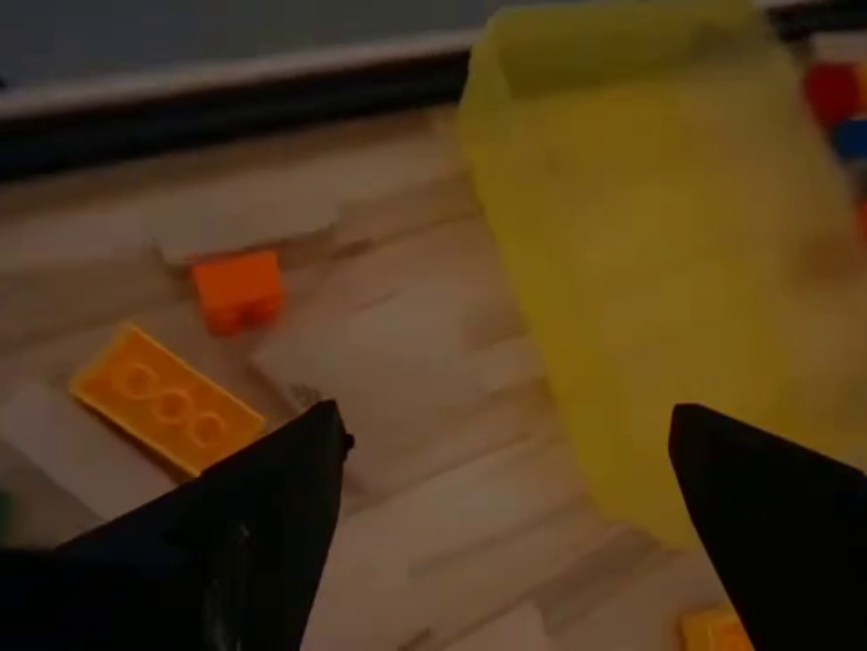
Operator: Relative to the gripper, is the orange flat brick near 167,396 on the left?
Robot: Yes
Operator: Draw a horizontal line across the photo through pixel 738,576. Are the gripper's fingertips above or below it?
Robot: Above
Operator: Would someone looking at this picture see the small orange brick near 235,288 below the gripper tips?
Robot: No
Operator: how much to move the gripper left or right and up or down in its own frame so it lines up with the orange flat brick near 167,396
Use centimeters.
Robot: Left 12.4 centimeters, down 4.5 centimeters
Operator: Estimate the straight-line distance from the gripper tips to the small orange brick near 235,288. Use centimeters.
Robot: 16.1 centimeters
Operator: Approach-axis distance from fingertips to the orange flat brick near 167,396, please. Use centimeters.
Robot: 10.4 centimeters
